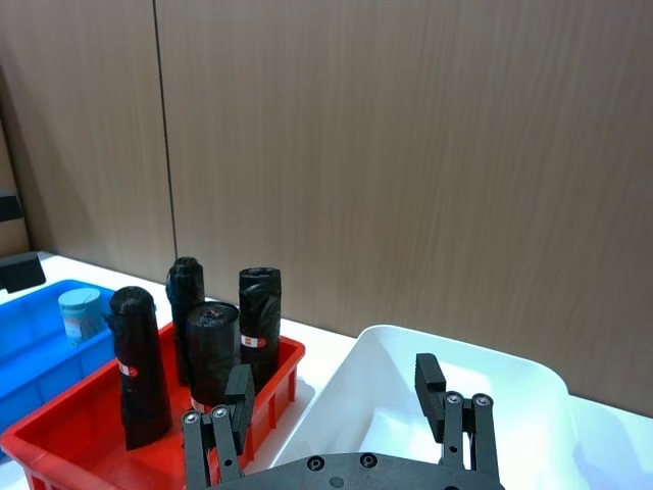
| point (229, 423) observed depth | 13.3 cm |
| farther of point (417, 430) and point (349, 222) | Point (349, 222) |
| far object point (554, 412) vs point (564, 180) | Point (564, 180) |
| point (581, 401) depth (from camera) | 50.9 cm |
